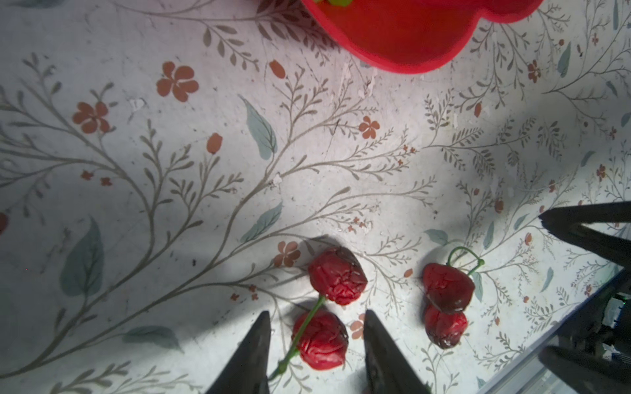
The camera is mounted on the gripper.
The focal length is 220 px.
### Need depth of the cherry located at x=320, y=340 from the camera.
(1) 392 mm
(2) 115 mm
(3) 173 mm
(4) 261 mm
2

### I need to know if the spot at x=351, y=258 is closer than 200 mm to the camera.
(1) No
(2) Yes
2

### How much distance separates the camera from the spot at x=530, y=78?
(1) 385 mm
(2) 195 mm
2

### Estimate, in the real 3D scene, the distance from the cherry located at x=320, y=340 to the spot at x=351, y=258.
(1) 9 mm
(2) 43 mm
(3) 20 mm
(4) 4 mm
2

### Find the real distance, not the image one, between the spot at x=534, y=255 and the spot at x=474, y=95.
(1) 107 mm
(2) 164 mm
2

